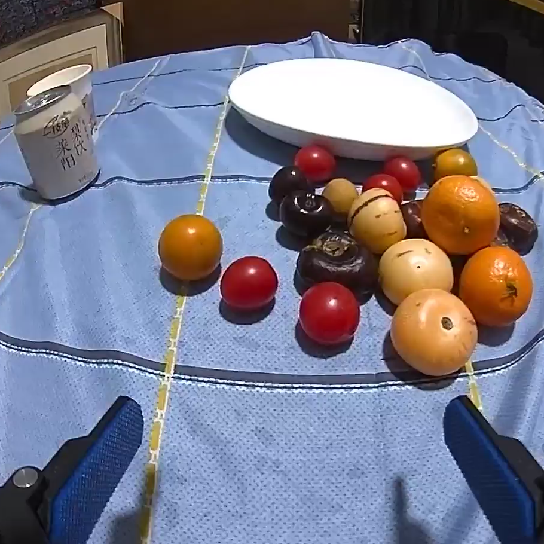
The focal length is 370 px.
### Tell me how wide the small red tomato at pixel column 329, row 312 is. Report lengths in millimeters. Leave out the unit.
29

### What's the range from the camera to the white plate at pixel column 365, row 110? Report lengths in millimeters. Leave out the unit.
360

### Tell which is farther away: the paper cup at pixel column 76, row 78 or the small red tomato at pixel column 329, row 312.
paper cup

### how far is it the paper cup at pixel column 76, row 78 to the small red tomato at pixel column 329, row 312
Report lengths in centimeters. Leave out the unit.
32.4

